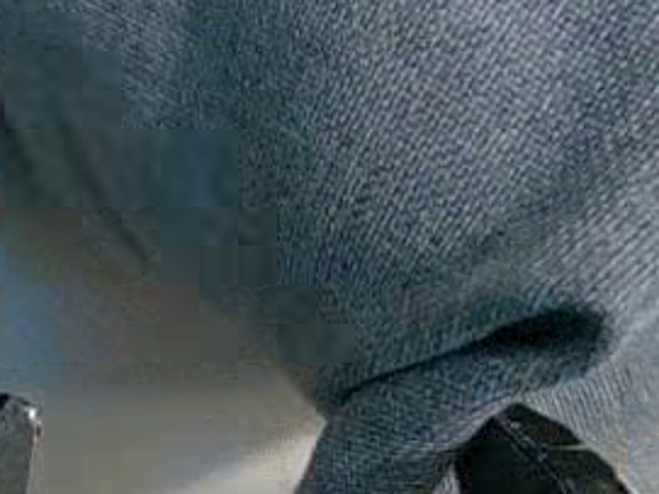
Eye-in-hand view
Prompt: Range to the spot at pixel <300, 47>? Tell me briefly.
Response: Around 97 mm.

Prompt: Please report the distance between the lens and the spot at pixel <227, 293>. Tell me briefly.
Response: It's 114 mm away.

Prompt: From the camera, how far is the spot at pixel <446, 81>? Tell me briefly.
Response: Around 94 mm.

Prompt: Which is the closer of the two, the spot at pixel <23, 135> or the spot at pixel <280, 18>? Tell me briefly.
Response: It looks like the spot at pixel <280, 18> is nearer.

Prompt: How much distance separates the camera from the spot at pixel <290, 339>? Tell me briefly.
Response: Roughly 107 mm from the viewpoint.

Prompt: From where this photo was taken, how far away is the spot at pixel <548, 74>? Tell me briefly.
Response: The depth is 93 mm.

